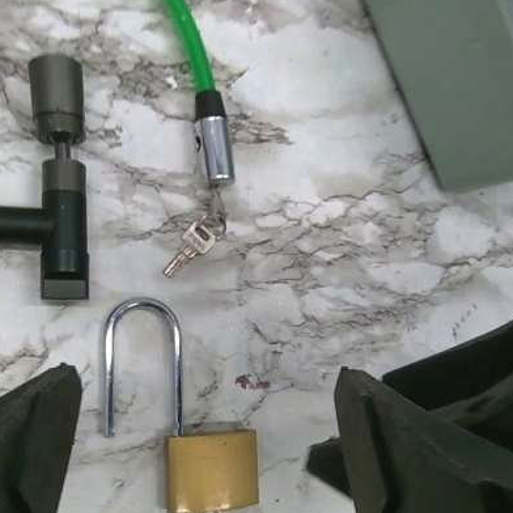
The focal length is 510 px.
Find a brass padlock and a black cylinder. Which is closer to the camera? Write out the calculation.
Brass padlock: at (210, 466), depth: about 29.8 cm
Black cylinder: at (56, 75), depth: about 26.4 cm
Compare the depths: 26.4 < 29.8
Closer to the camera: black cylinder
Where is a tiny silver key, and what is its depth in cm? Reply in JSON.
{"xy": [202, 234], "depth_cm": 32.5}
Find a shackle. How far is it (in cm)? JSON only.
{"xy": [140, 302], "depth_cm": 30.5}
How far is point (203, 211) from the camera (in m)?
0.328
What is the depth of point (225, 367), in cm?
32.6
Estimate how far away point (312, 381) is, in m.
0.352
